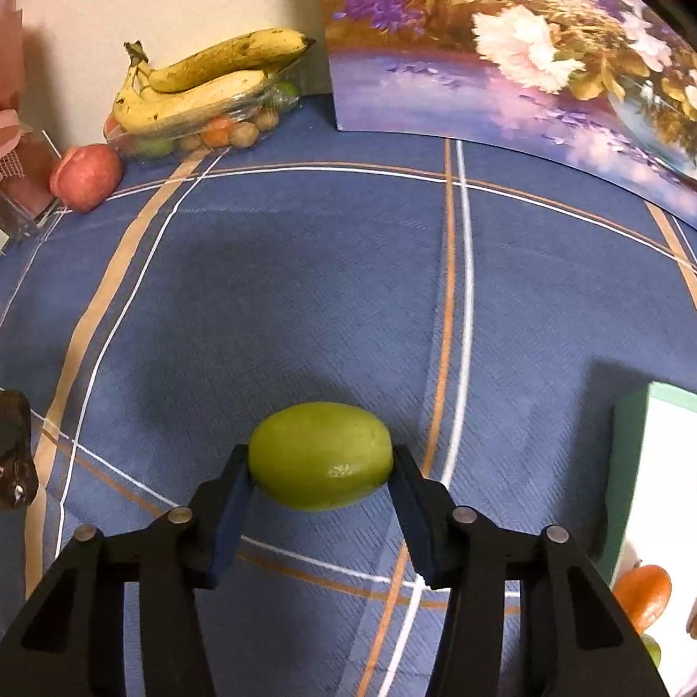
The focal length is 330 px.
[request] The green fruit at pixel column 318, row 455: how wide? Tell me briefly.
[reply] In reality, the green fruit at pixel column 318, row 455 is 47 millimetres wide.
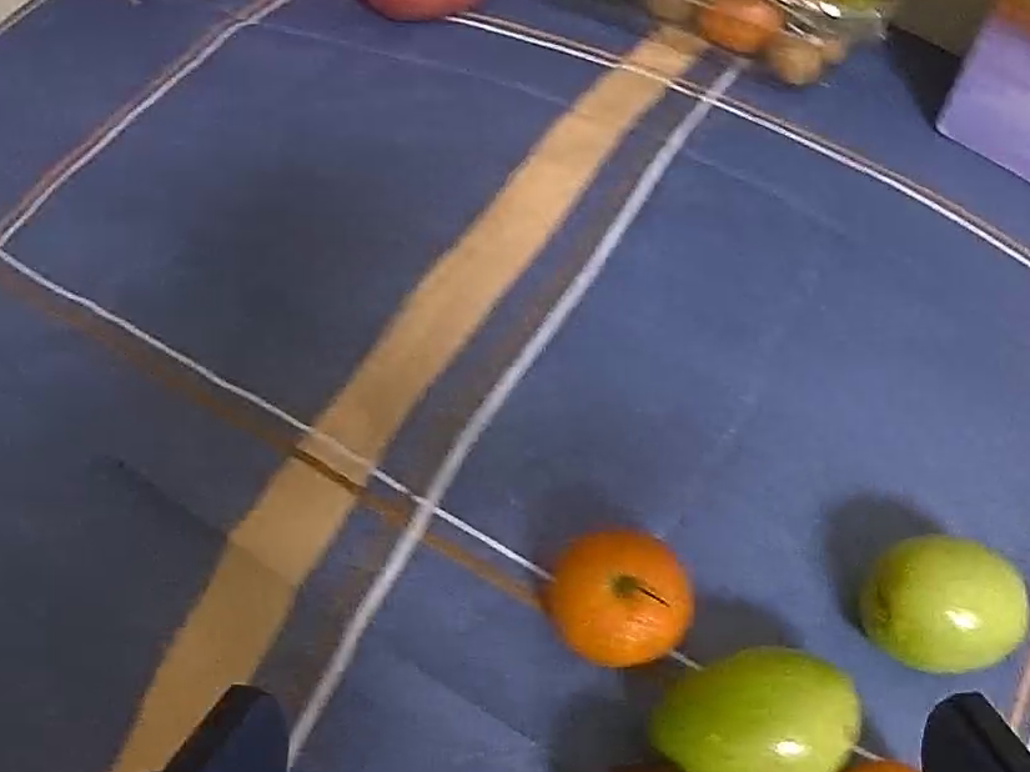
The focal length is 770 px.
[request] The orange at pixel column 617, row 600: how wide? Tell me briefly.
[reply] In reality, the orange at pixel column 617, row 600 is 34 millimetres wide.
